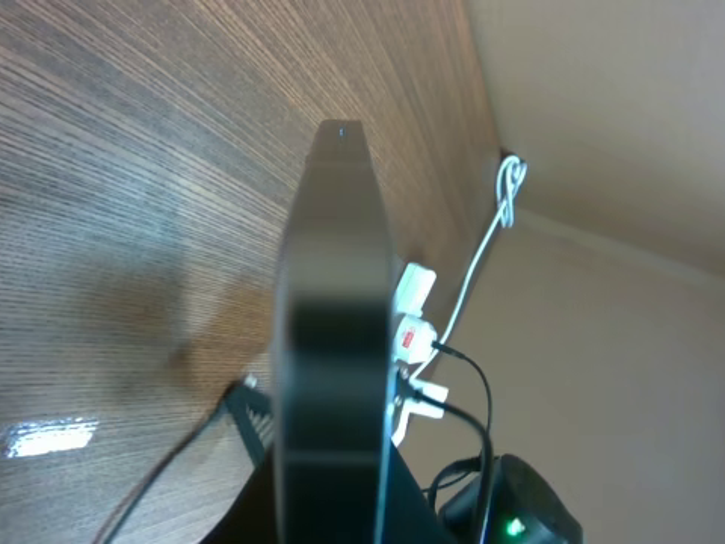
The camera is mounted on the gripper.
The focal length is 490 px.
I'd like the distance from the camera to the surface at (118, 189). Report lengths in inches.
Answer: Approx. 8.0 in
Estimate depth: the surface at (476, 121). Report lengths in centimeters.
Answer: Approx. 56.9 cm
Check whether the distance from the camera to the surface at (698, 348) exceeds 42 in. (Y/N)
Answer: N
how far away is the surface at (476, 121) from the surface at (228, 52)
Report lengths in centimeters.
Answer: Approx. 39.9 cm
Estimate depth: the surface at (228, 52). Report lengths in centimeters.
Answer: Approx. 22.6 cm
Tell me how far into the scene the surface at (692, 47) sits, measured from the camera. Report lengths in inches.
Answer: Approx. 14.6 in
